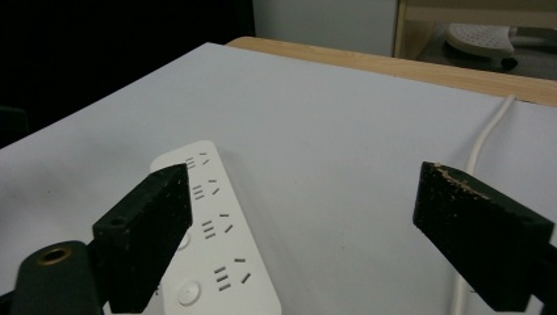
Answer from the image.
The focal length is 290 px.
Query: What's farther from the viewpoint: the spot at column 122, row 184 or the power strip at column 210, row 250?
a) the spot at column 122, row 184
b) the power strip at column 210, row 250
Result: a
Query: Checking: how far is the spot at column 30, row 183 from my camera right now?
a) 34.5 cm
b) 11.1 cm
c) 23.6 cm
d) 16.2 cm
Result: a
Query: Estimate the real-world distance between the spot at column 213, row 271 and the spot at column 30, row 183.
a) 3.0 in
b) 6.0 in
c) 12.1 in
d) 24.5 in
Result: c
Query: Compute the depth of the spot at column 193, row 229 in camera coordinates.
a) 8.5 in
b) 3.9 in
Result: a
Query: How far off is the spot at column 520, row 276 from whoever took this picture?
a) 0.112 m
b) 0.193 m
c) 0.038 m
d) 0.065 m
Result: d
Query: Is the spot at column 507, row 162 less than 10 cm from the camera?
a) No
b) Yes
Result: a
